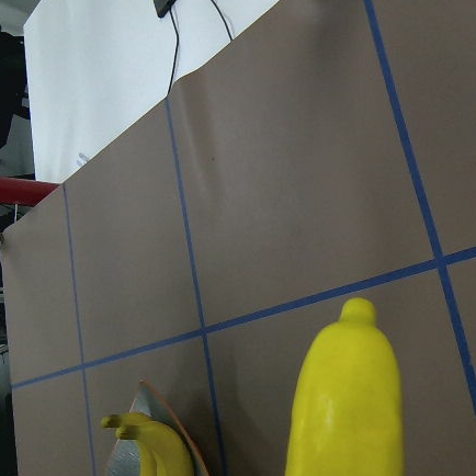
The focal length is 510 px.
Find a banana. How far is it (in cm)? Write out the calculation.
Pixel: (346, 438)
Edge pixels: (293, 406), (401, 406)
Size in pixels = 401 - 293 = 108 px
Real size ~ 2.9 cm
Distance from the camera = focal length * real size / size in pixels = 510 * 2.9 / 108 = 13.7 cm
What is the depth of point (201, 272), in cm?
78.1
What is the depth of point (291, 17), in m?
0.669
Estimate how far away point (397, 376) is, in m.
0.141
